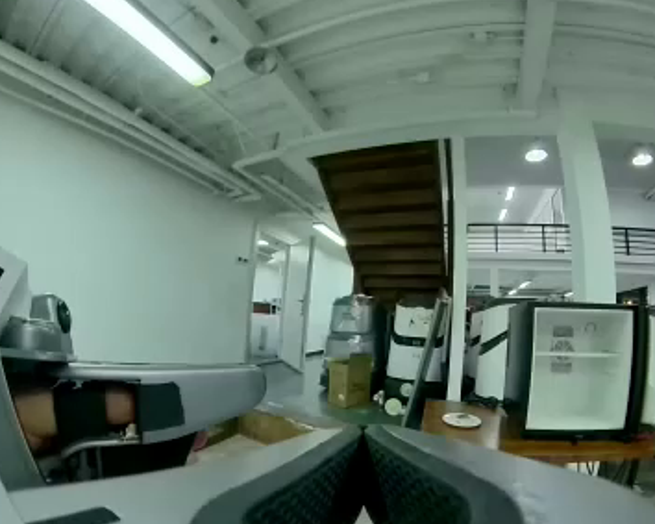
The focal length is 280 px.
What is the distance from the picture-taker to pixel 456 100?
9.468 ft

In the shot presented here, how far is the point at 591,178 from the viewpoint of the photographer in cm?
208.0

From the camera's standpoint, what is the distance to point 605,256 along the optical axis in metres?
1.903

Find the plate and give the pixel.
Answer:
(461, 417)

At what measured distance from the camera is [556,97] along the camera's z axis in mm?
2381

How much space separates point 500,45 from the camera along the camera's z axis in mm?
2107

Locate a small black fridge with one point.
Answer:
(580, 365)

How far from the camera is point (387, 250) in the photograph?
5279 mm

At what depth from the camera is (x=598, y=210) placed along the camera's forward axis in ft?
6.571
